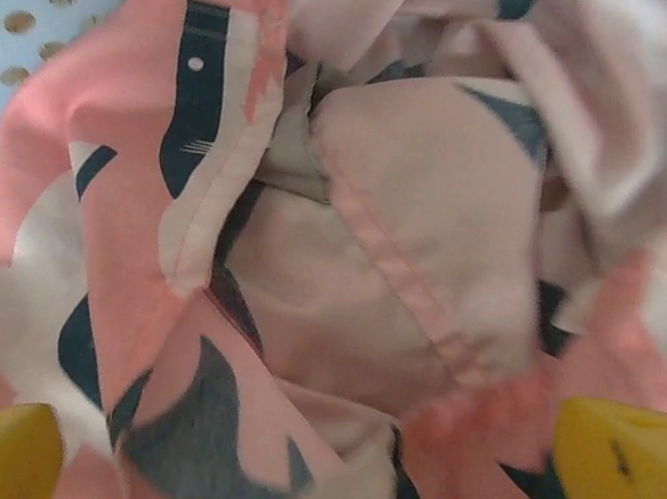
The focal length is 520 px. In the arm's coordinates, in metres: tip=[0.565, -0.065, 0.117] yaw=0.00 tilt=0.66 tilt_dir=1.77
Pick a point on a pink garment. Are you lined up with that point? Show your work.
Pink garment: pixel (404, 242)
Where the gripper would land, going straight down: (319, 410)
Offset right in the image ≈ 0.021 m
Offset up in the image ≈ 0.038 m
Image right, in the arm's axes = (cos(yaw), sin(yaw)) = (cos(0.00), sin(0.00)) = (1.000, 0.000)
Image up, in the arm's axes = (-sin(yaw), cos(yaw)) = (0.000, 1.000)
Move = offset right × image right + offset up × image up = 0.021 × (1.000, 0.000) + 0.038 × (0.000, 1.000) = (0.021, 0.038) m
New position = tip + move = (0.565, -0.065) + (0.021, 0.038) = (0.586, -0.027) m
Length of the move = √(0.021² + 0.038²) = 0.043 m
Lined up (within 0.02 m)? 0.043 ≥ 0.02, so no
